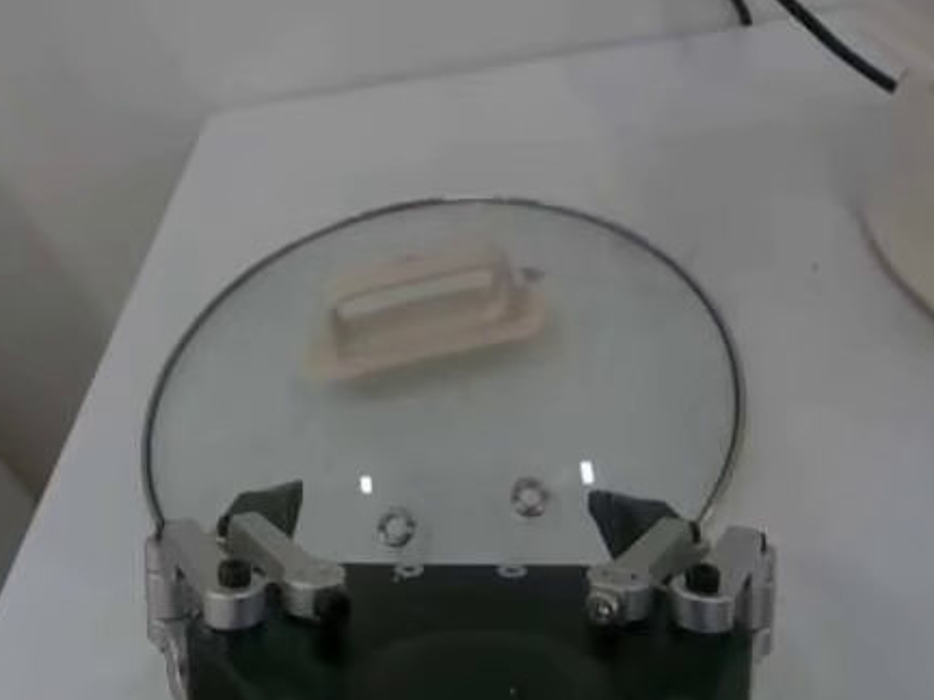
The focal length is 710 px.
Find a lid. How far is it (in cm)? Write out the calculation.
Pixel: (465, 364)
Edge pixels: (158, 381), (740, 381)
Span in pixels = 740 - 158 = 582 px
Real span ≈ 28.5 cm
Depth = focal length * real span / span in pixels = 710 * 28.5 / 582 = 34.8 cm
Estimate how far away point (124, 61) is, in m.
0.576
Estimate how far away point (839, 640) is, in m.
0.237
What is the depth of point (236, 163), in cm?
53.5
